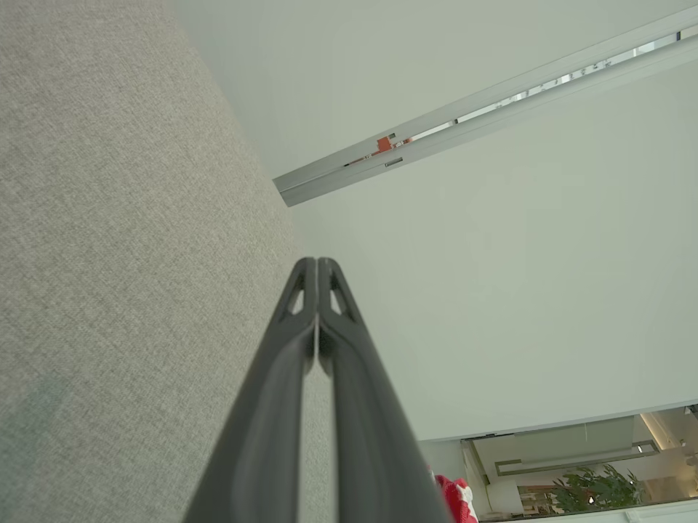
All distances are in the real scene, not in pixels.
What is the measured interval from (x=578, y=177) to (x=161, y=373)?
2.535 ft

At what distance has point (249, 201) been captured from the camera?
32.0 centimetres

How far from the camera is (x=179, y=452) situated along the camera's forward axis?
175mm

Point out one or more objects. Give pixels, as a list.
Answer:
- garment (459, 500)

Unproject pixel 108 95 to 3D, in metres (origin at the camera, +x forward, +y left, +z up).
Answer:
(0.192, 0.144, 0.100)

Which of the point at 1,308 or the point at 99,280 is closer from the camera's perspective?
the point at 1,308

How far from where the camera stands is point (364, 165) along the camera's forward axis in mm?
708

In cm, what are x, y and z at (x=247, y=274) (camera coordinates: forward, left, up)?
(27.5, 8.1, -1.1)

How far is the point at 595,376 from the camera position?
991 millimetres

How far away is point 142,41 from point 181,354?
0.231 metres

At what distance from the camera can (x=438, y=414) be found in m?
1.118

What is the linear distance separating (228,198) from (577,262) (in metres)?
0.781

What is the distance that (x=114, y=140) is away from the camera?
0.186m

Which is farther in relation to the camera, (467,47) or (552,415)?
(552,415)

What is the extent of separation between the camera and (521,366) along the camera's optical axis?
3.232 feet

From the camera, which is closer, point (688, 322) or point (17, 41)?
point (17, 41)

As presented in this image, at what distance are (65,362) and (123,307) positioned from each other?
3.7cm

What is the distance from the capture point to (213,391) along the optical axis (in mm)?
207
